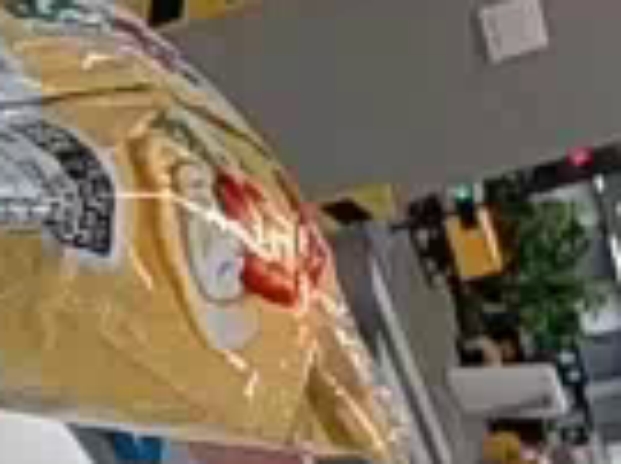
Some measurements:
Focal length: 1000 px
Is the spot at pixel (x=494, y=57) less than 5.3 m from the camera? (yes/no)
yes

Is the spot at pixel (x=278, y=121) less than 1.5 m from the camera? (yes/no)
no

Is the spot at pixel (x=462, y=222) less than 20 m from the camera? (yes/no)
yes

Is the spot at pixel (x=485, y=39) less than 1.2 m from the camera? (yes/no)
no

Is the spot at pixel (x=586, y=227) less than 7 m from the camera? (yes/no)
no

